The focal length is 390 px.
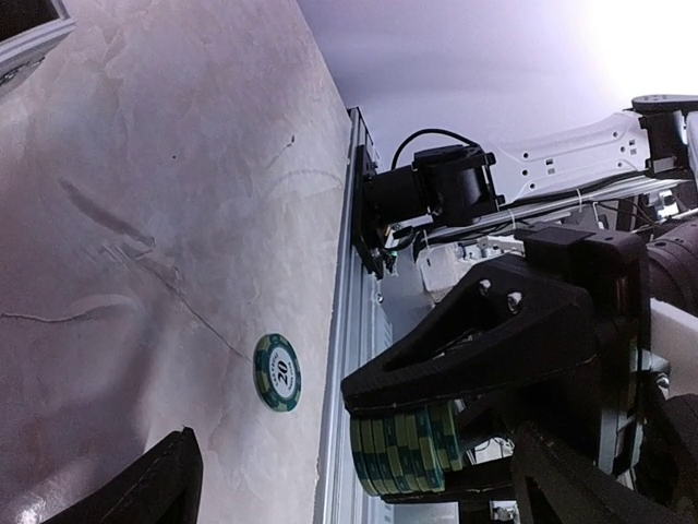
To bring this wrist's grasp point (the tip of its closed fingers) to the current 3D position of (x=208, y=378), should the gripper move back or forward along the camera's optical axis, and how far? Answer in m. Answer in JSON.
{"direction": "forward", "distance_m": 0.043}

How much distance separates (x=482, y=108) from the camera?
0.57m

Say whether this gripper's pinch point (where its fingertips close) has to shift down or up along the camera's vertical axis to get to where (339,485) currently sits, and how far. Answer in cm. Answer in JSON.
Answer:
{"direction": "down", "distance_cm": 8.8}

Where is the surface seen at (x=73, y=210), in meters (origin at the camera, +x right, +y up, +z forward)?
(-0.083, 0.016, 0.095)

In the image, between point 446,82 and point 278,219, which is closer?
point 278,219

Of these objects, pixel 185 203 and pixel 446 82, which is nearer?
pixel 185 203

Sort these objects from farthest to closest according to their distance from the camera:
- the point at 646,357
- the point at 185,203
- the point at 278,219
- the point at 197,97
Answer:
the point at 278,219 → the point at 197,97 → the point at 185,203 → the point at 646,357

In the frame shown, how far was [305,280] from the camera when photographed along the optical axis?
0.817 feet

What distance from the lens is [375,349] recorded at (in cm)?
34.6

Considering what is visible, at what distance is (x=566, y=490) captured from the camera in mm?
64

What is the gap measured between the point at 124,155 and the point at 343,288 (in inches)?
8.59

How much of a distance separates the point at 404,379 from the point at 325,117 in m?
0.35

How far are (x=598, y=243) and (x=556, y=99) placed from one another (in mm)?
588

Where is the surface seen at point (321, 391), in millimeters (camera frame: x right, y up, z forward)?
(-18, -79, 229)

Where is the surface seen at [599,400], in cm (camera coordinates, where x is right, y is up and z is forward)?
(7.8, -4.3, 9.9)

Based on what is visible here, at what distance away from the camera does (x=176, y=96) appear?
0.15 metres

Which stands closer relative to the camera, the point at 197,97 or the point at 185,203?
the point at 185,203

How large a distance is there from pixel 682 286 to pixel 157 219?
20.7cm

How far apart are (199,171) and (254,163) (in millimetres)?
59

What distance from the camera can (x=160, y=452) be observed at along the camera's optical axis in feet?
0.25

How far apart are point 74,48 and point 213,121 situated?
0.09m

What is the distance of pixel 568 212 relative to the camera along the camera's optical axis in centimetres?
66.3

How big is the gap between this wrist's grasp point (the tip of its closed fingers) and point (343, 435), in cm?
15.9

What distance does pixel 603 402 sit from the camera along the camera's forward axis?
0.322 feet

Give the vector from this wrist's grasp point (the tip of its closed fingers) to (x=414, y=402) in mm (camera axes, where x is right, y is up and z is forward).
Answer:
(18, 10, 13)

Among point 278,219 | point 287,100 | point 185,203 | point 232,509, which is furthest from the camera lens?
point 287,100

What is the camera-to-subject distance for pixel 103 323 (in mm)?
98
